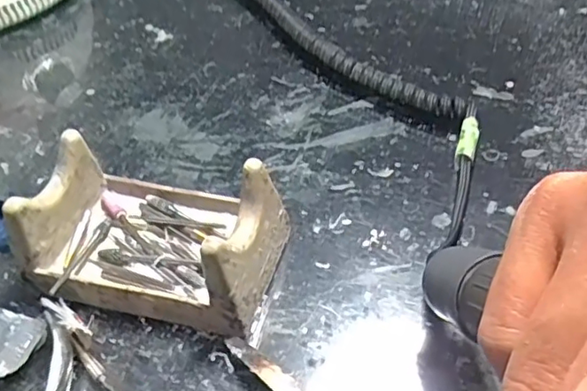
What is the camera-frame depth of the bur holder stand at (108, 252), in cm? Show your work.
Opposite edges: (4, 202), (277, 265)
Actual size parallel to the image plane ≈ 11.3 cm
Size in pixels = √((277 - 4)² + (265 - 202)²) = 280 px
Focal length ≈ 610 px
Depth = focal length × actual size / size in pixels = 610 × 11.3 / 280 = 24.6 cm
